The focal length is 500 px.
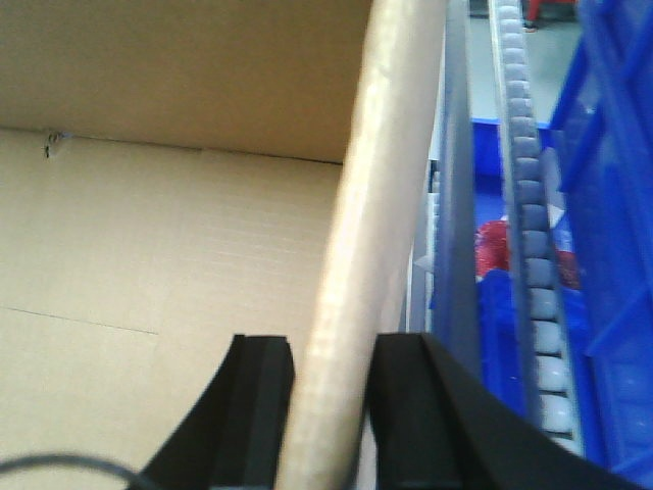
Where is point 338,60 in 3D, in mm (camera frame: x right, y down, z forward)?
(5, -72, 217)

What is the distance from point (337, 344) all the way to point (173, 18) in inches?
6.94

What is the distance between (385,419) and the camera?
0.086 metres

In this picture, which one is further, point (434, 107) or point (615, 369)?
point (615, 369)

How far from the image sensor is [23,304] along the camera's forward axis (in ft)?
1.088

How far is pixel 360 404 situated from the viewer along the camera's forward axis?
93 mm

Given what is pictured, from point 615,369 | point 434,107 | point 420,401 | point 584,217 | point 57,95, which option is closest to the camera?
point 420,401

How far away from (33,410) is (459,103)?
46.1 centimetres

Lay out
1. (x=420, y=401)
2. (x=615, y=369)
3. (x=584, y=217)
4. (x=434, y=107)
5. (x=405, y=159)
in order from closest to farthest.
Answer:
1. (x=420, y=401)
2. (x=405, y=159)
3. (x=434, y=107)
4. (x=615, y=369)
5. (x=584, y=217)

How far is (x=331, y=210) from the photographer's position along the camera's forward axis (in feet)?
1.064

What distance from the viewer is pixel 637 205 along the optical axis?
1.072 ft

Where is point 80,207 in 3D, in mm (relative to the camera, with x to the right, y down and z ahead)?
(-169, -14, 347)

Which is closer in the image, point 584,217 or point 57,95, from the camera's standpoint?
point 57,95

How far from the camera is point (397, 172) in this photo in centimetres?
10.5

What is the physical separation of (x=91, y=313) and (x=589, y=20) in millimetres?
511

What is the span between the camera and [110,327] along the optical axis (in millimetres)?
320

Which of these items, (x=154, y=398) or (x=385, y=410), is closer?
(x=385, y=410)

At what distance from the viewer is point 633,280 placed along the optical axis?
13.85 inches

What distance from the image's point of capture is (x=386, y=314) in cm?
11.8

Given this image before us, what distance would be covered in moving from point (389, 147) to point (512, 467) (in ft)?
0.193

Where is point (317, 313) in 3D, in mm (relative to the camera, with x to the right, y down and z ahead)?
(-2, 15, 88)

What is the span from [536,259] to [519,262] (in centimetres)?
1.6

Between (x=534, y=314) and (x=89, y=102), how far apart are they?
0.401 m
